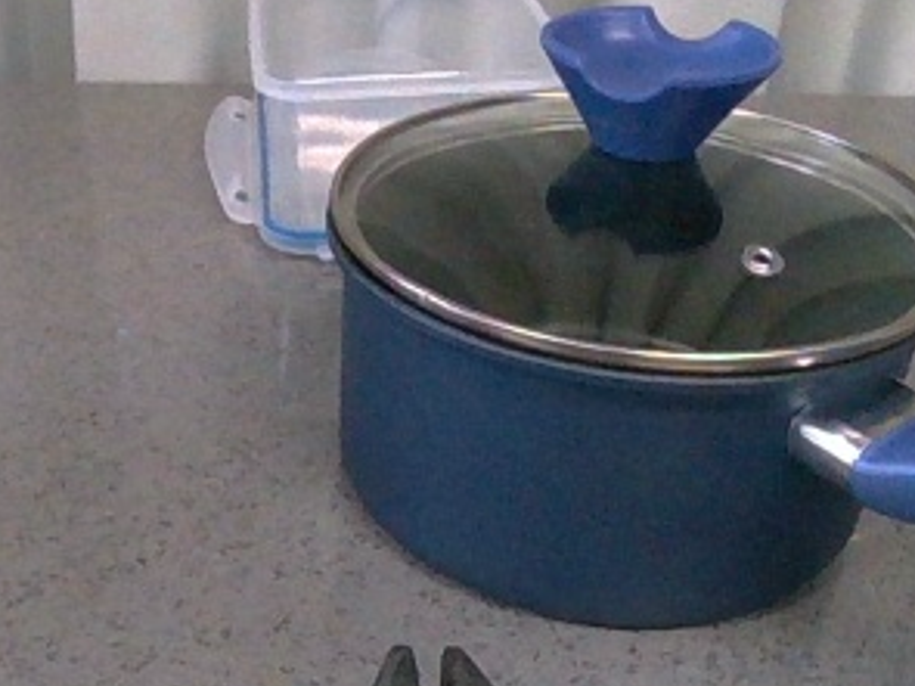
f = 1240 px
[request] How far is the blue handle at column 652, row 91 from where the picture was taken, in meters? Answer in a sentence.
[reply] The camera is separated from the blue handle at column 652, row 91 by 0.305 meters.
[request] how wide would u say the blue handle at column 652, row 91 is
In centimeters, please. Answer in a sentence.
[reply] To fit around the blue handle at column 652, row 91, the fingers should spread 4.7 centimeters.
